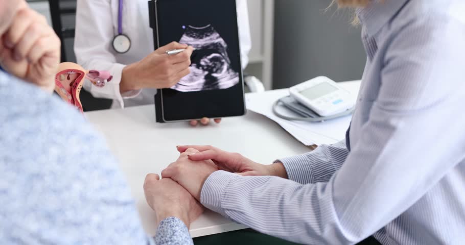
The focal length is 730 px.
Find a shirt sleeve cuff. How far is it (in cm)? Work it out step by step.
Location: (215, 190)
Opposite edges: (209, 209), (223, 171)
Size in pixels = sqrt((223 - 209)**2 + (209 - 171)**2) = 40 px
Real size ~ 6.8 cm
Depth = focal length * real size / size in pixels = 730 * 6.8 / 40 = 124.1 cm
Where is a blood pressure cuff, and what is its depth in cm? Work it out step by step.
Location: (298, 107)
Opposite edges: (280, 98), (319, 117)
Size in pixels = sqrt((319 - 280)**2 + (117 - 98)**2) = 43 px
Real size ~ 9.5 cm
Depth = focal length * real size / size in pixels = 730 * 9.5 / 43 = 161.3 cm
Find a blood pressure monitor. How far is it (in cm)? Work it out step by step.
Location: (322, 96)
Opposite edges: (289, 88), (354, 104)
Size in pixels = sqrt((354 - 289)**2 + (104 - 88)**2) = 67 px
Real size ~ 14.6 cm
Depth = focal length * real size / size in pixels = 730 * 14.6 / 67 = 159.1 cm
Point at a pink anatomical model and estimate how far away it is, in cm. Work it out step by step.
Location: (76, 81)
Opposite edges: (54, 87), (109, 74)
Size in pixels = sqrt((109 - 54)**2 + (87 - 74)**2) = 57 px
Real size ~ 10.4 cm
Depth = focal length * real size / size in pixels = 730 * 10.4 / 57 = 133.2 cm
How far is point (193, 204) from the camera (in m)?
1.251
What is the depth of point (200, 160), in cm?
131.4
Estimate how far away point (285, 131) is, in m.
1.536
